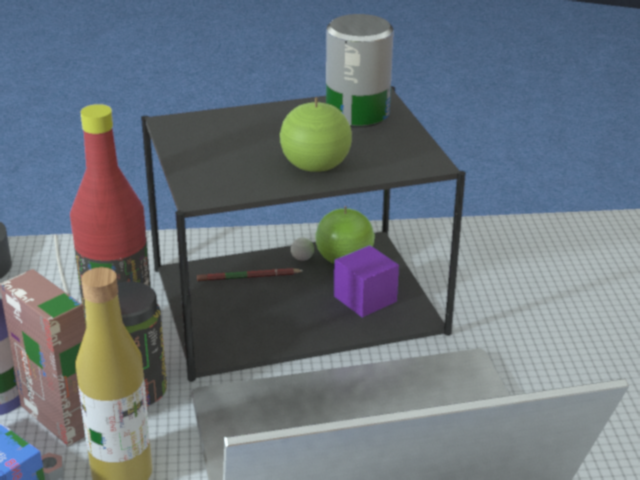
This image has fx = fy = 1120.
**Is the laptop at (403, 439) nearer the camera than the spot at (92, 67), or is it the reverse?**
The laptop at (403, 439)

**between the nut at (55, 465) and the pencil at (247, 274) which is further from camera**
The pencil

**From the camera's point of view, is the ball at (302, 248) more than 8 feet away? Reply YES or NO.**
NO

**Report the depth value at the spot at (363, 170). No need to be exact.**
4 feet

